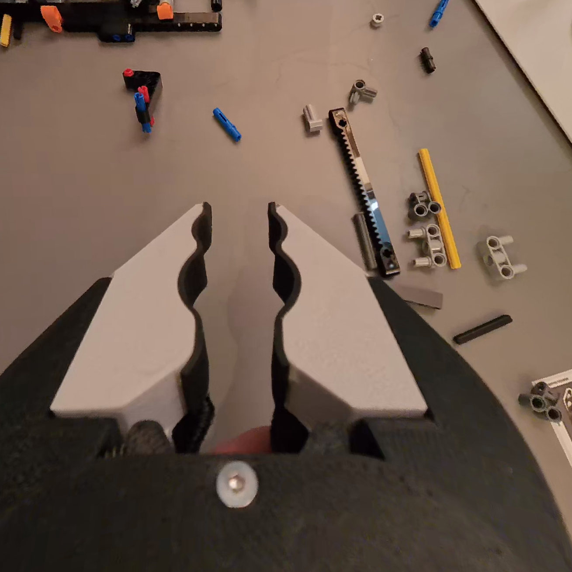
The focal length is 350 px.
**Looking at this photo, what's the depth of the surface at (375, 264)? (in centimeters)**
around 19.6 centimeters

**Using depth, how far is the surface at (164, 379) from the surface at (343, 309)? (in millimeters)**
around 44 millimeters

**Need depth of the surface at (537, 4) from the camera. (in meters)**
around 0.233 meters

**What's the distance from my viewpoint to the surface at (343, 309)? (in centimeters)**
around 8.8 centimeters

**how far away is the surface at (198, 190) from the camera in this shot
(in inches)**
around 7.7 inches

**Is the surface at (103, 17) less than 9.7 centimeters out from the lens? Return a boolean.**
false

